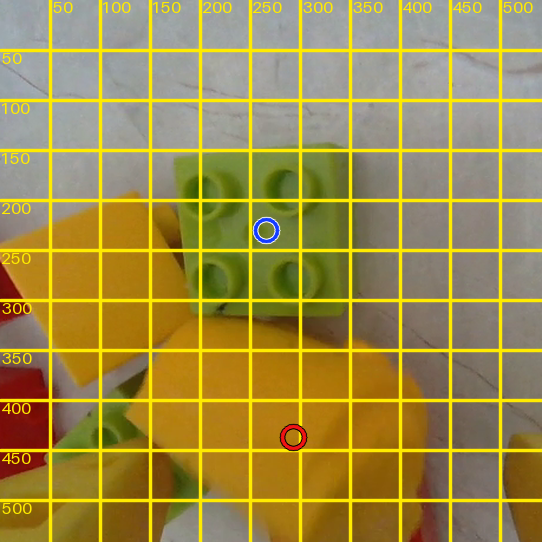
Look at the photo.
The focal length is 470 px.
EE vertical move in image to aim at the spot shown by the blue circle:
up
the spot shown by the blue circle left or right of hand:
left
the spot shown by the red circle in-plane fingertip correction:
1 centimeter to the left; 2 centimeters up
